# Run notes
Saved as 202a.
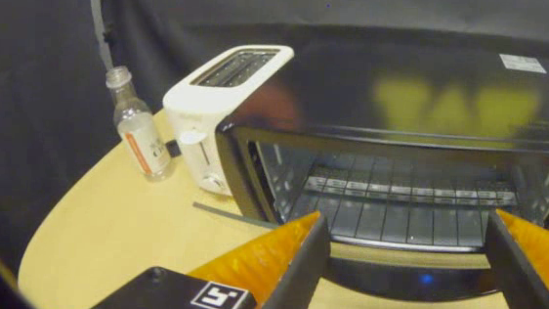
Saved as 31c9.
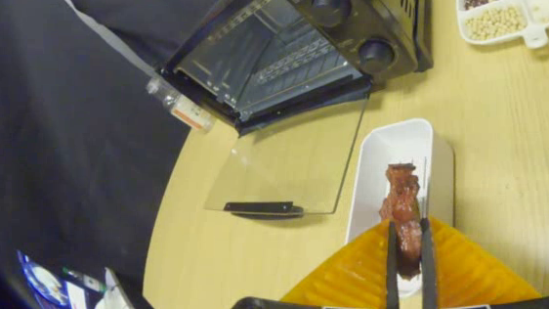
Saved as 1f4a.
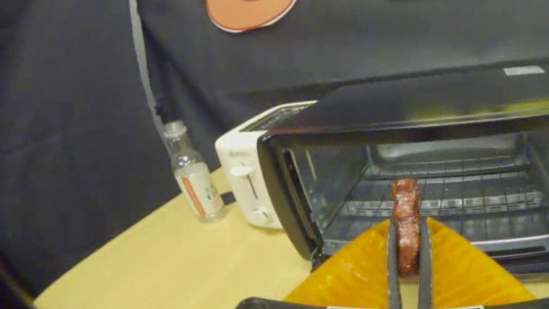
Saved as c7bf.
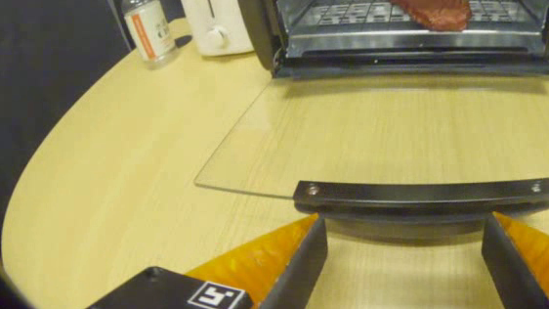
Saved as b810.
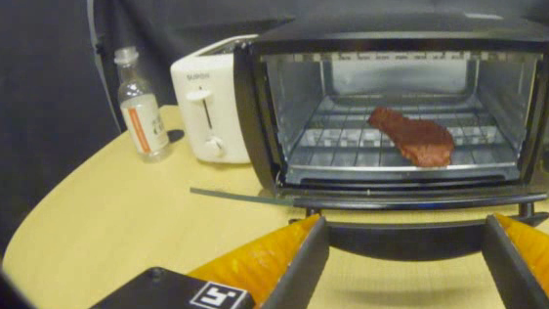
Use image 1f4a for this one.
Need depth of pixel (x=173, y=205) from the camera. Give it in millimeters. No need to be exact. 661
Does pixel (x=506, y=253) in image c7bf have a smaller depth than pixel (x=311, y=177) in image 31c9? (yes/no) yes
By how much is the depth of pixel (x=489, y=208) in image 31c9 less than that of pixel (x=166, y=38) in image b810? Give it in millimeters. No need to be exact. 563
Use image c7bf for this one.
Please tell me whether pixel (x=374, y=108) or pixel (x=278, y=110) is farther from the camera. pixel (x=278, y=110)
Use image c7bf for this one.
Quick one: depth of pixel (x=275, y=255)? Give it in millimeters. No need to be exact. 126
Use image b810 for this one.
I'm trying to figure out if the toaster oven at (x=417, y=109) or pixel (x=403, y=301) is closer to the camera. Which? pixel (x=403, y=301)
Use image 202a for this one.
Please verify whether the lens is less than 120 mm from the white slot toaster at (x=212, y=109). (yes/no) no
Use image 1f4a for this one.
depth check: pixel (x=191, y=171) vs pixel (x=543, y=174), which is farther pixel (x=191, y=171)
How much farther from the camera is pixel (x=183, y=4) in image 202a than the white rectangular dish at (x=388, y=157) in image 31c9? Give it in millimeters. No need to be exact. 279
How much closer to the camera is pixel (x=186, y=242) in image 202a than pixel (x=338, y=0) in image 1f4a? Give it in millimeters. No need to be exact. 238
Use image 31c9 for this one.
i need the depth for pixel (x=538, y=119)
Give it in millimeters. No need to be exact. 189
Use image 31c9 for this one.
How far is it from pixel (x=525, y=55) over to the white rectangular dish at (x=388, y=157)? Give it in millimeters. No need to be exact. 180
